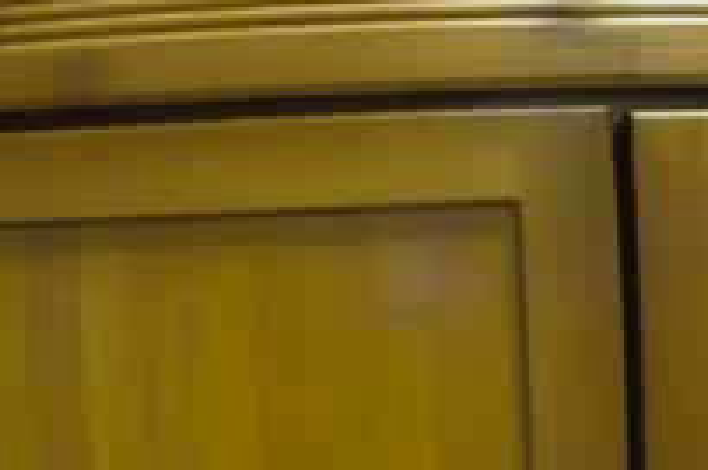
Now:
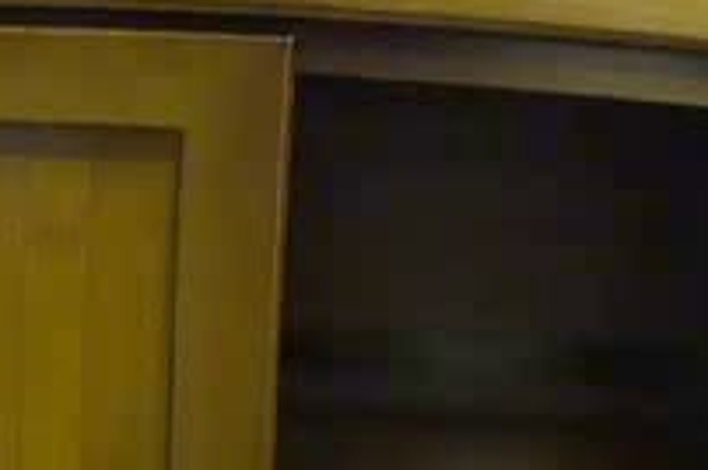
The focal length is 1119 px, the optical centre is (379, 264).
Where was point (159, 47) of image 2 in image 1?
[484, 124]
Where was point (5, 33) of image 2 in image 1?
[329, 121]
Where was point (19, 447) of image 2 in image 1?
out of view
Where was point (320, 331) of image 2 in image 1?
hidden
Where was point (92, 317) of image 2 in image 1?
[447, 390]
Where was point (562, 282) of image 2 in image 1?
out of view
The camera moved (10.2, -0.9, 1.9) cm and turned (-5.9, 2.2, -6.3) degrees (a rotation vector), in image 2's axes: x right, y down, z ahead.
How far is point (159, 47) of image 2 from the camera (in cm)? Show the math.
In image 1: (484, 124)
Lens distortion: too large to triangulate
Depth by eye ≈ 35.6 cm
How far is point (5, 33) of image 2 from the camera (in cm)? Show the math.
In image 1: (329, 121)
Lens distortion: too large to triangulate
Depth by eye ≈ 35.3 cm
